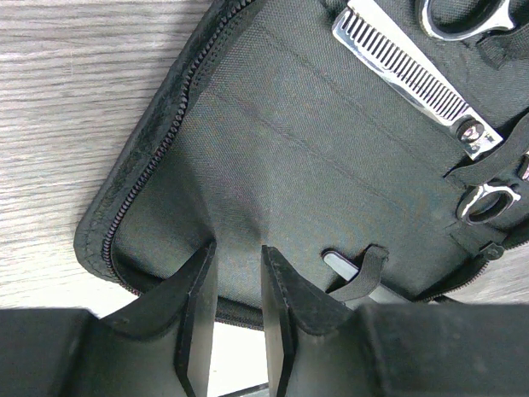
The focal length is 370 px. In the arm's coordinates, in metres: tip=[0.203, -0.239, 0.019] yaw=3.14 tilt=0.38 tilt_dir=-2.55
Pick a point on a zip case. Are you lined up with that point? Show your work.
Zip case: at (282, 155)
Spot straight below the gripper: (232, 243)
Offset right in the picture ≈ 0.019 m
Offset up in the picture ≈ 0.040 m
Picture right, in the arm's axes = (cos(yaw), sin(yaw)) = (cos(3.14), sin(3.14)) = (-1.000, 0.002)
Picture up, in the arm's axes = (-sin(yaw), cos(yaw)) = (-0.002, -1.000)
Move = offset right * picture right + offset up * picture up = 0.019 * (-1.000, 0.002) + 0.040 * (-0.002, -1.000) = (-0.019, -0.040) m
Target = tip + move = (0.203, -0.239) + (-0.019, -0.040) = (0.184, -0.279) m
Length of the move = sqrt((-0.019)^2 + (-0.040)^2) = 0.044 m
Lined up (within 0.02 m)? 0.044 >= 0.02, so no
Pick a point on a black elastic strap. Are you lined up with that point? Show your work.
Black elastic strap: at (519, 44)
Spot straight below the gripper: (232, 243)
Offset right in the picture ≈ 0.092 m
Offset up in the picture ≈ 0.076 m
Picture right, in the arm's axes = (cos(yaw), sin(yaw)) = (cos(3.14), sin(3.14)) = (-1.000, 0.002)
Picture up, in the arm's axes = (-sin(yaw), cos(yaw)) = (-0.002, -1.000)
Move = offset right * picture right + offset up * picture up = 0.092 * (-1.000, 0.002) + 0.076 * (-0.002, -1.000) = (-0.092, -0.076) m
Target = tip + move = (0.203, -0.239) + (-0.092, -0.076) = (0.111, -0.315) m
Length of the move = sqrt((-0.092)^2 + (-0.076)^2) = 0.119 m
Lined up (within 0.02 m)? 0.119 >= 0.02, so no
